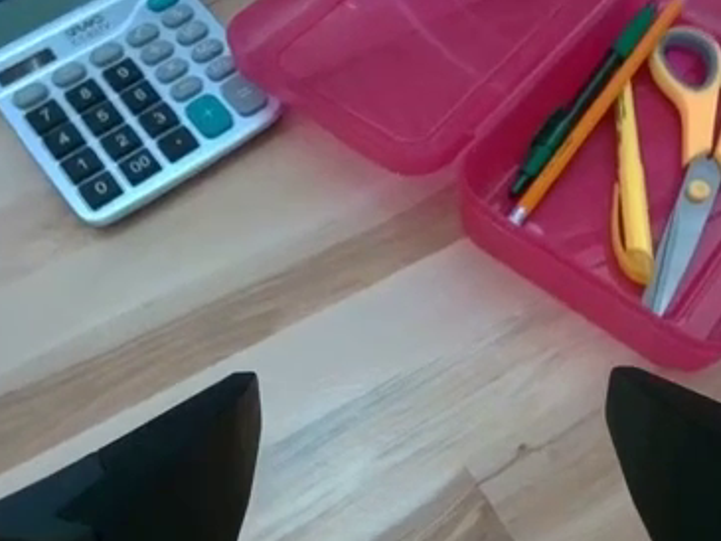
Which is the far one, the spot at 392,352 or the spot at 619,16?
spot at 619,16
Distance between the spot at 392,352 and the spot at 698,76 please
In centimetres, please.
22.2
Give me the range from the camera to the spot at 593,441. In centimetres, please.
25.5
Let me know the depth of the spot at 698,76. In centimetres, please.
33.4
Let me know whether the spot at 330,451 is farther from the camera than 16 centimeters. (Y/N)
Y.
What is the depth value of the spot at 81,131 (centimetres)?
32.0
